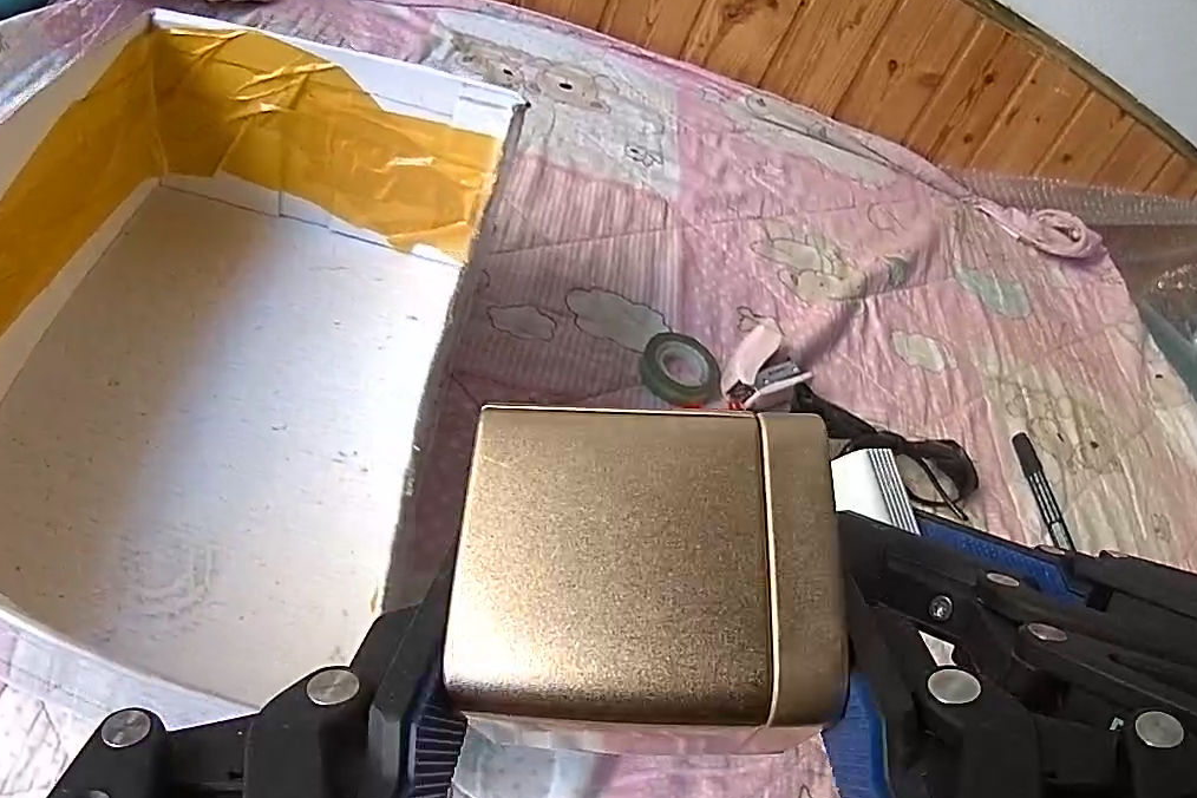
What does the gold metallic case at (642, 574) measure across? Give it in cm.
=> about 5.1cm
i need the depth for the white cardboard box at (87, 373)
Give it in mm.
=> about 282mm
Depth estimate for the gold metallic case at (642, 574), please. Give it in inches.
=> about 3.5in
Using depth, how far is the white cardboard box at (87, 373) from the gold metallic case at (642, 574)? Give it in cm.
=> about 33.4cm
